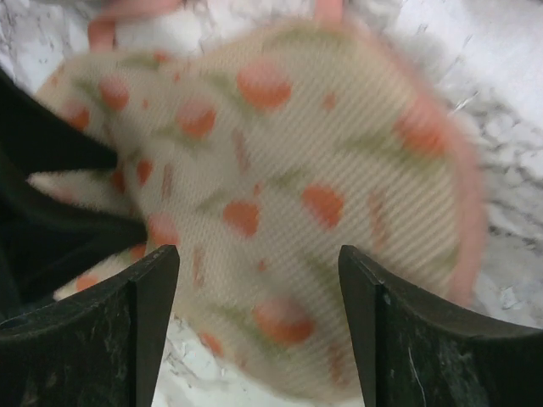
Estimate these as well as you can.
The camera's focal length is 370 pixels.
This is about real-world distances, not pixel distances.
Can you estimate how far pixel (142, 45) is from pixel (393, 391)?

10.1 inches

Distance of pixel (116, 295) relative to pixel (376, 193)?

4.4 inches

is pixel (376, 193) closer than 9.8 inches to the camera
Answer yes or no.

yes

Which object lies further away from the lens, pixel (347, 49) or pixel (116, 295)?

pixel (347, 49)

